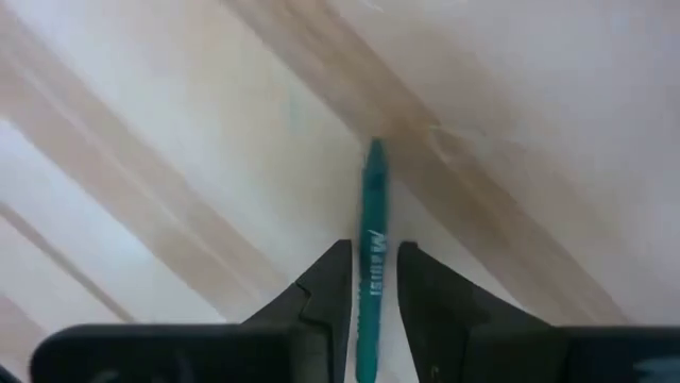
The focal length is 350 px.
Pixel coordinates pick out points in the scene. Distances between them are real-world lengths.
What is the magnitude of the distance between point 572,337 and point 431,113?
0.068m

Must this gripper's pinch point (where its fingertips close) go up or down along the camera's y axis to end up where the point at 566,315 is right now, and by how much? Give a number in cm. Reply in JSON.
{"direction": "down", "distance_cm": 1.9}

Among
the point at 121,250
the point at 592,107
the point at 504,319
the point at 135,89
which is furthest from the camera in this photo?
the point at 121,250

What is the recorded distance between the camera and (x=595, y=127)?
3.39 inches

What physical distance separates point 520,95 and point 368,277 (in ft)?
0.220

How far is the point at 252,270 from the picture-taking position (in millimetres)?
127

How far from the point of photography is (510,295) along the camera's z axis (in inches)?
4.23

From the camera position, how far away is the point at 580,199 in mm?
93

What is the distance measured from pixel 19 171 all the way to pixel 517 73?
0.179 m

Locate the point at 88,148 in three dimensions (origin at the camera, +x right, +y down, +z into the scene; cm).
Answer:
(-9.1, -1.7, 12.4)

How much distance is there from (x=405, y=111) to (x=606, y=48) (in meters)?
0.048

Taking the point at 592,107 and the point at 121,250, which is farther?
the point at 121,250

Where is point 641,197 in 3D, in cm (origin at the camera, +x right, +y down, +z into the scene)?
(7.8, 0.1, 8.9)

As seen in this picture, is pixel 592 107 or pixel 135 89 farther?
pixel 135 89

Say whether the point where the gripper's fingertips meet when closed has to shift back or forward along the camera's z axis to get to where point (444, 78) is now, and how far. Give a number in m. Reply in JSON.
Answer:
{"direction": "back", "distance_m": 0.019}

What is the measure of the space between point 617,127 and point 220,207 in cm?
11.8

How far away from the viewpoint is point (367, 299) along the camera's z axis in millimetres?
112

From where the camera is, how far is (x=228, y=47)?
3.91 inches

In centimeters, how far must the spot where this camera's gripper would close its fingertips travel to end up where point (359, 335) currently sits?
3.1

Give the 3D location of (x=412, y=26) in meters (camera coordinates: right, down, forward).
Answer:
(0.018, -0.043, 0.087)

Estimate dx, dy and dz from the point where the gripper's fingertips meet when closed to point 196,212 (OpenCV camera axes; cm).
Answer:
(-6.3, -1.2, 1.4)

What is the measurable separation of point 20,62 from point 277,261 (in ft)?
0.363

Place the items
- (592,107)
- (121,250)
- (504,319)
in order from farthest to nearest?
(121,250)
(592,107)
(504,319)

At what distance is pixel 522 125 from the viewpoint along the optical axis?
0.294ft

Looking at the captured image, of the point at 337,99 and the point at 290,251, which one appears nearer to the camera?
the point at 337,99

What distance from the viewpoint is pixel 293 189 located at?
4.38 inches

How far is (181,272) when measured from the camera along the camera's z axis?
13.5 cm
